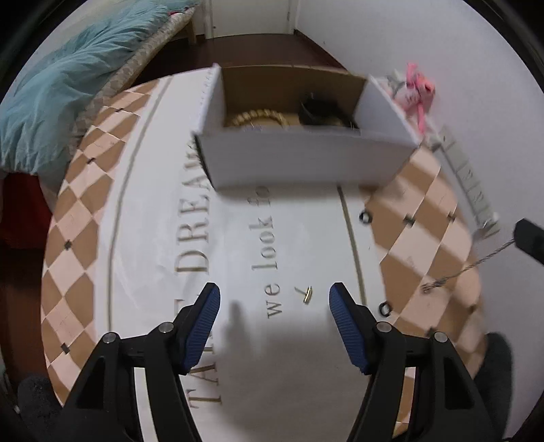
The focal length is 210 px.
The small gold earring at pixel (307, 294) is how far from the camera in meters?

Somewhere near 0.155 m.

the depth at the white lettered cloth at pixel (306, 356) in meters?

It's roughly 0.136 m from the lens.

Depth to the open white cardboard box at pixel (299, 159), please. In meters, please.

Depth: 0.155 m.

